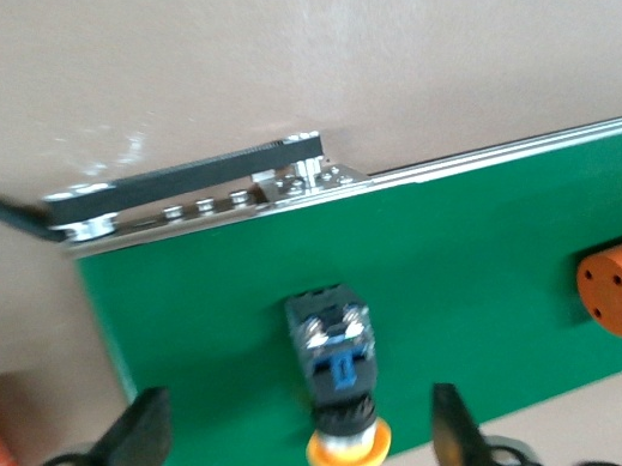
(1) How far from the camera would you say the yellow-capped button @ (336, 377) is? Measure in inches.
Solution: 7.5
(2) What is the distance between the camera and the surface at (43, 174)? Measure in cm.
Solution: 24.4
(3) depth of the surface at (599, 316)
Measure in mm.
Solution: 243
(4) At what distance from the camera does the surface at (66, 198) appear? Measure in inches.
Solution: 7.4
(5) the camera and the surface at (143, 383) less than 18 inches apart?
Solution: Yep
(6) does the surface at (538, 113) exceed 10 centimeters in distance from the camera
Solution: Yep
